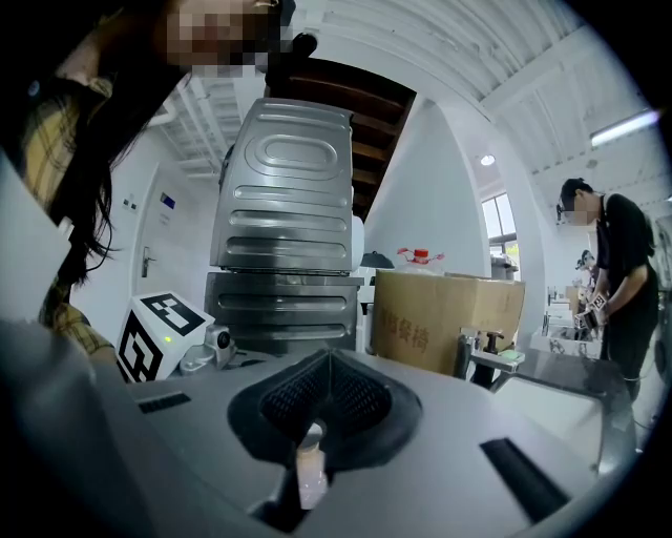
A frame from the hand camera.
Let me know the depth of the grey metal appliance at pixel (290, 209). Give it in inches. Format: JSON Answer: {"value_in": 19.4}
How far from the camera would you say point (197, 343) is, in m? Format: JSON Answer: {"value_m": 0.120}
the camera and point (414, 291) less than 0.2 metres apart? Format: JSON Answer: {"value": false}
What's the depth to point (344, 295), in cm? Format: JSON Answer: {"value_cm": 53.0}
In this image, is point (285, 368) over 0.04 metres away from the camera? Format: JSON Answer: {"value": true}
